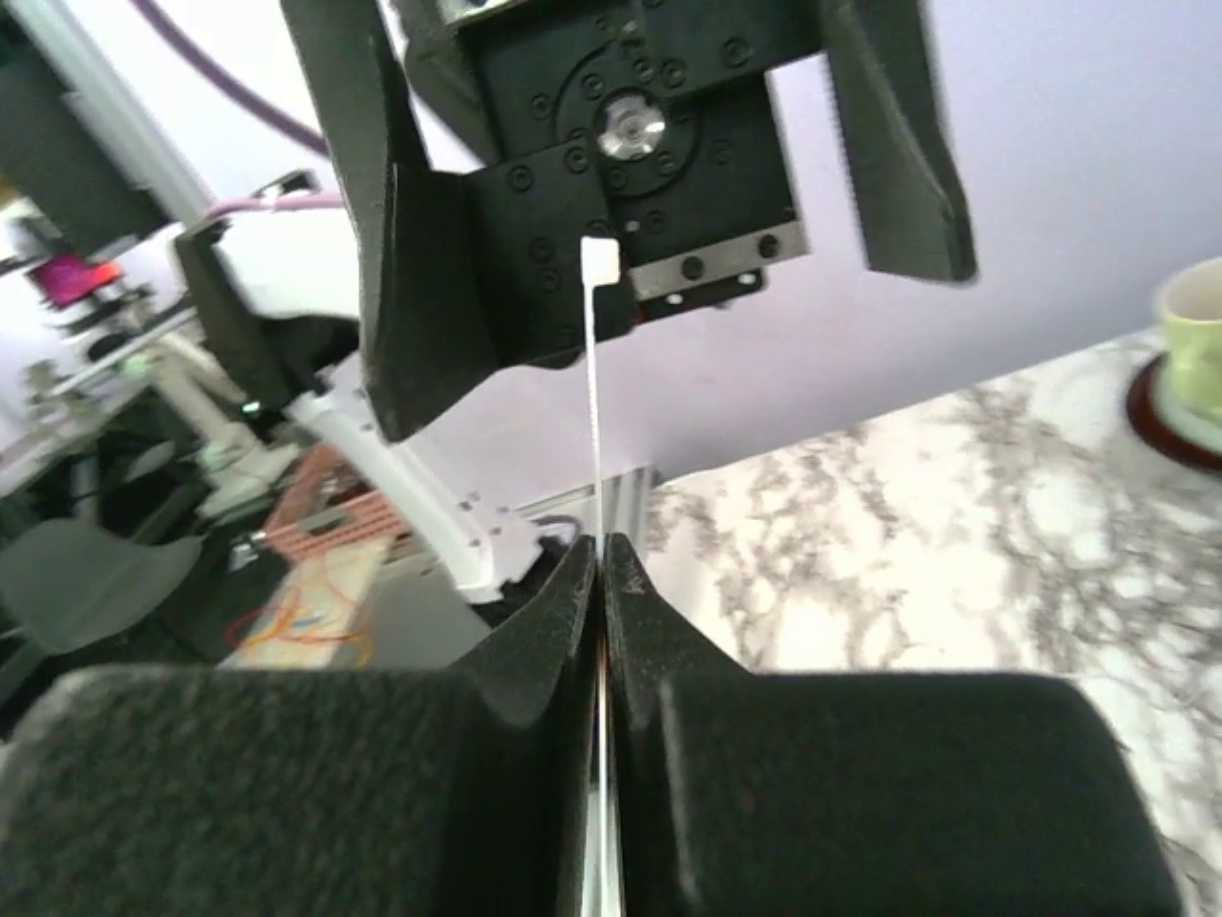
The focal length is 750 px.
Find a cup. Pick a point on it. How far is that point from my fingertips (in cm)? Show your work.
Where the fingertips would meet: pixel (586, 553), depth: about 14.9 cm
Cup: pixel (1190, 297), depth: about 51.9 cm
Ahead = object depth - fingertip depth = 51.9 - 14.9 = 37.0 cm
Right of the fingertips: about 40.9 cm
Down from the fingertips: about -13.4 cm
Total distance = sqrt(ahead^2 + right^2 + down^2) = sqrt(37.0^2 + 40.9^2 + (-13.4)^2) = 56.8 cm
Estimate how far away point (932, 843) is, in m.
0.029
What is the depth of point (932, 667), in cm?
50.6
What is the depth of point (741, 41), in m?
0.171
